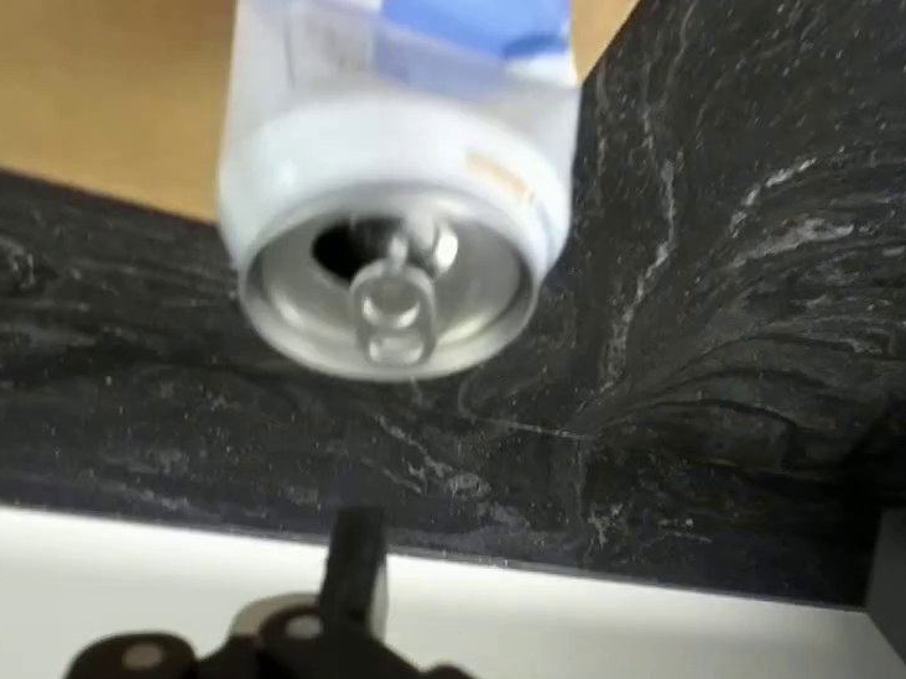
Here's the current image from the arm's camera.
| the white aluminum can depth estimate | 14.5 centimetres |
